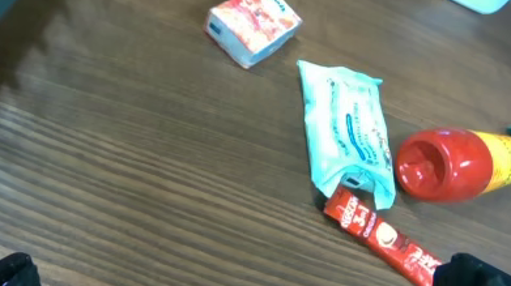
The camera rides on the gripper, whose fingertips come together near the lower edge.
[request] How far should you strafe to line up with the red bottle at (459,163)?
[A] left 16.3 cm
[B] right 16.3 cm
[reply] B
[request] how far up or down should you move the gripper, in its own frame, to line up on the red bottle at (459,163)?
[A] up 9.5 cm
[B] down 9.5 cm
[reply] B
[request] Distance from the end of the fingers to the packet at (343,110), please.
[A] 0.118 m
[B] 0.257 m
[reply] B
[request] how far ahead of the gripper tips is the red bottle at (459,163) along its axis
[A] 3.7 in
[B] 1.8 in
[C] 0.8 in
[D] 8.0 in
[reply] D
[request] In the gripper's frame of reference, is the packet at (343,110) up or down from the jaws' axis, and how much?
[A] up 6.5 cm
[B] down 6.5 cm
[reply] B
